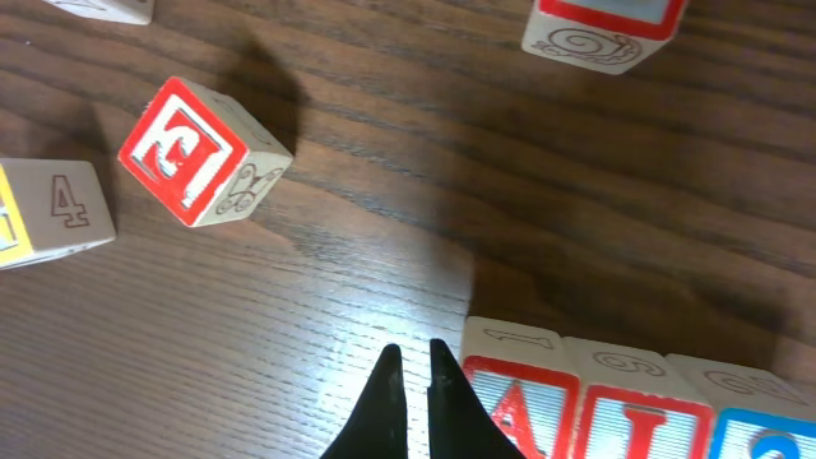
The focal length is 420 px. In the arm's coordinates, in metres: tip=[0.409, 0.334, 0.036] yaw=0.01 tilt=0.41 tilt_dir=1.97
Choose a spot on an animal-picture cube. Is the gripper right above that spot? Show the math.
Animal-picture cube: at (517, 367)
Spot straight below the gripper: (424, 327)
Offset right in the image ≈ 0.026 m
Offset up in the image ≈ 0.000 m
Image right, in the arm's axes = (cos(yaw), sin(yaw)) = (cos(0.01), sin(0.01)) = (1.000, 0.010)
Image up, in the arm's axes = (-sin(yaw), cos(yaw)) = (-0.010, 1.000)
Move = offset right × image right + offset up × image up = 0.026 × (1.000, 0.010) + 0.000 × (-0.010, 1.000) = (0.026, 0.000) m
Target = tip + move = (0.409, 0.334) + (0.026, 0.000) = (0.435, 0.334) m
Distance to move = √(0.026² + 0.000²) = 0.026 m
Lined up (within 0.02 m)? 0.026 ≥ 0.02, so no
